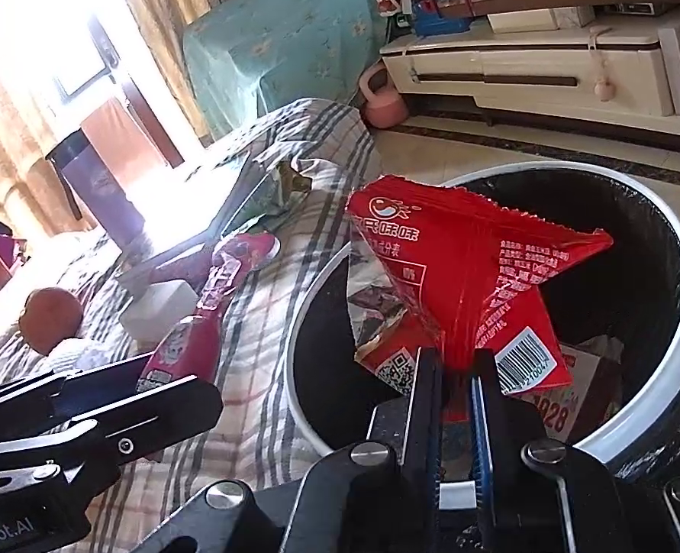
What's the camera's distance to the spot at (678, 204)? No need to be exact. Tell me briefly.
Its depth is about 0.77 meters.
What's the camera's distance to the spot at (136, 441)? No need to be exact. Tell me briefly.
Its depth is about 0.13 meters.
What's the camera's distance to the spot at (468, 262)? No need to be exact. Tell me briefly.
Its depth is about 0.12 meters.
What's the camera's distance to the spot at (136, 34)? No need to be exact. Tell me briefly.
Its depth is about 2.16 meters.
